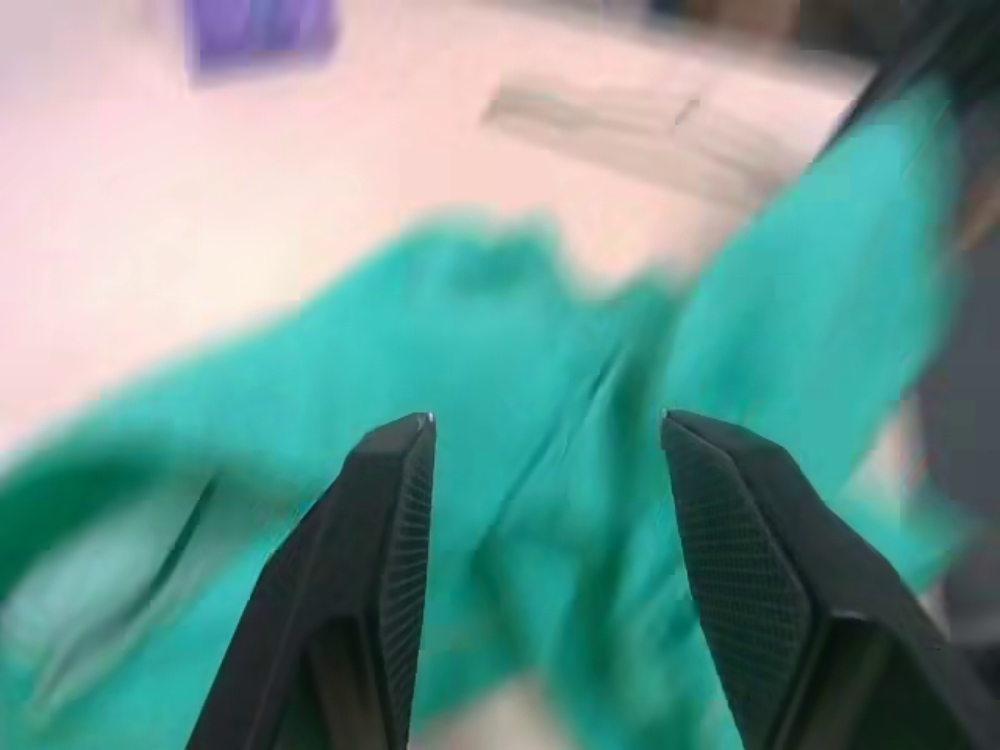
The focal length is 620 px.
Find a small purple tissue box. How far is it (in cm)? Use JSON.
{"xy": [235, 32], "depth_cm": 43.8}
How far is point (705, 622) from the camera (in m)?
0.084
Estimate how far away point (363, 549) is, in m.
0.066
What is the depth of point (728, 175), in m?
0.406
